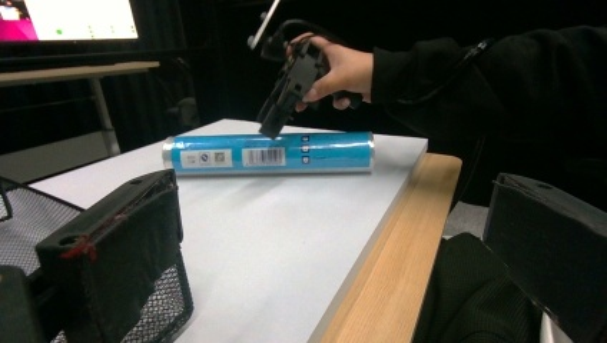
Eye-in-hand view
Where along the depth axis is the spot at <524, 70>, counting from the camera (cm)? Just the number.
32.9
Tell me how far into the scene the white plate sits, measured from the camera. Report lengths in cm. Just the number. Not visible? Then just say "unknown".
unknown
Along the viewing direction, how far away is the barcode label (cm)? Just the number. Not visible? Then just say "unknown".
44.1
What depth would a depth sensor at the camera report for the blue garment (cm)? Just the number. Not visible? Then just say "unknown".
unknown
